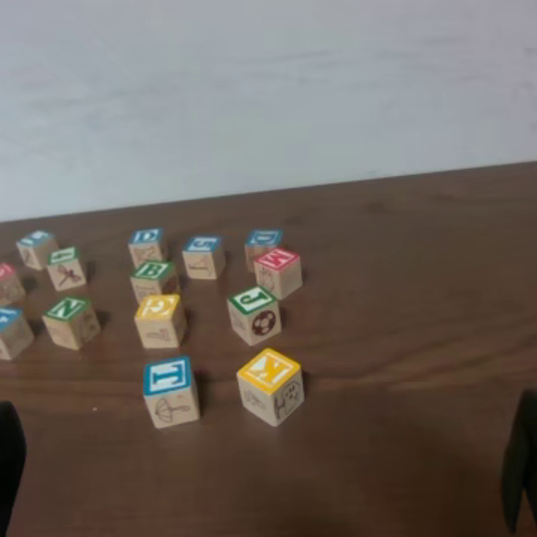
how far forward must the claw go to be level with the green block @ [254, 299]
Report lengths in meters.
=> The green block @ [254, 299]: 0.253 meters.
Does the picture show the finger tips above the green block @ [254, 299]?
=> No.
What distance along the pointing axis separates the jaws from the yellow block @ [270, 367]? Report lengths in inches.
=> About 7.0 inches.
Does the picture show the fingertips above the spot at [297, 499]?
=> Yes.
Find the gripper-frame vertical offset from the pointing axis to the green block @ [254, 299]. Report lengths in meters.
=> The TCP, moving up or down in the tool frame to center on the green block @ [254, 299], needs to go 0.105 meters down.
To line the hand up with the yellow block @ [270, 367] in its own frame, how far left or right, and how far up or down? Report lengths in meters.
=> Go 0.007 meters to the right and 0.113 meters down.
